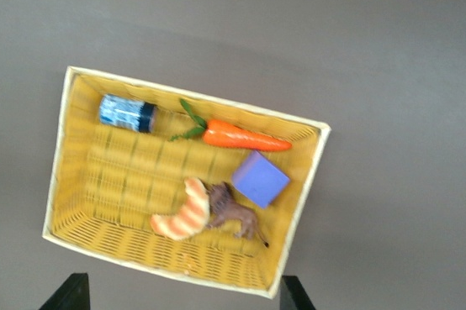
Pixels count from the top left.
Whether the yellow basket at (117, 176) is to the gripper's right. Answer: no
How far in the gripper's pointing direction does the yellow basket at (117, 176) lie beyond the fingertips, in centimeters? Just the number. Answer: 40.2
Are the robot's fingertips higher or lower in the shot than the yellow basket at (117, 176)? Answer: lower
